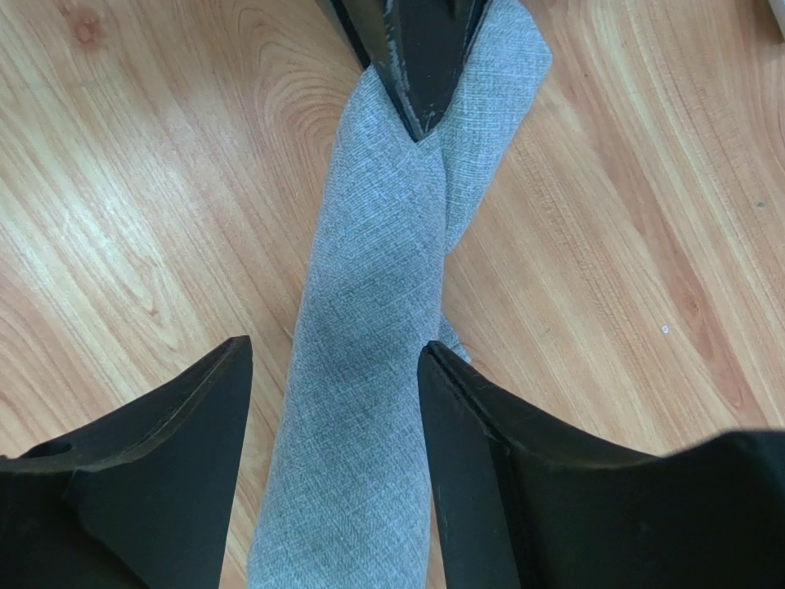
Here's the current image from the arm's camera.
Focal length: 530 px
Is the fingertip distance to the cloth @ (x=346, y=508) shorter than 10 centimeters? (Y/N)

Y

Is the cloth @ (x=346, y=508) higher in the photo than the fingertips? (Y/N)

N

